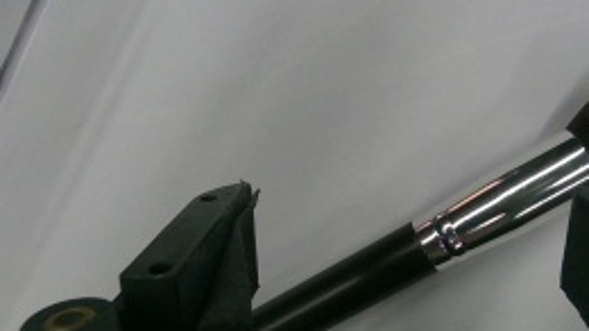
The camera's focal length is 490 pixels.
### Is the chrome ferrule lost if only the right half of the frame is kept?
no

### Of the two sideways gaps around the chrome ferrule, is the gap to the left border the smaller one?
no

